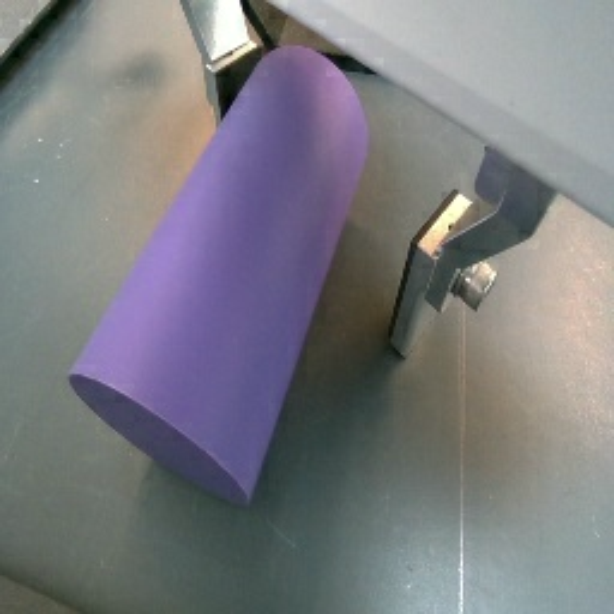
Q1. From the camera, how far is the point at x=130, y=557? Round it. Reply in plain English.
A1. The distance between the lens and the point at x=130, y=557 is 10 centimeters.

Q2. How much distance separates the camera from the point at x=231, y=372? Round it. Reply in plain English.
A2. From the lens, the point at x=231, y=372 is about 9 centimeters away.

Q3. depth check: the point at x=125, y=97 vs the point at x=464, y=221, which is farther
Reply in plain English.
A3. When the point at x=125, y=97 and the point at x=464, y=221 are compared by camera distance, the farther is the point at x=125, y=97.

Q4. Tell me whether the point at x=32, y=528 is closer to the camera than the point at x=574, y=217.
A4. Yep

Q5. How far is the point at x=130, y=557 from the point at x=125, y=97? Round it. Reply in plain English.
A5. Measured point to point, the point at x=130, y=557 and the point at x=125, y=97 are 17 centimeters apart.

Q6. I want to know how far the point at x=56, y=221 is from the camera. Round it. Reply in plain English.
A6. The point at x=56, y=221 appears at a camera distance of 16 centimeters.

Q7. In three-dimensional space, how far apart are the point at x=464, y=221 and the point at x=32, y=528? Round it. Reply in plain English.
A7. Measured point to point, the point at x=464, y=221 and the point at x=32, y=528 are 14 centimeters apart.

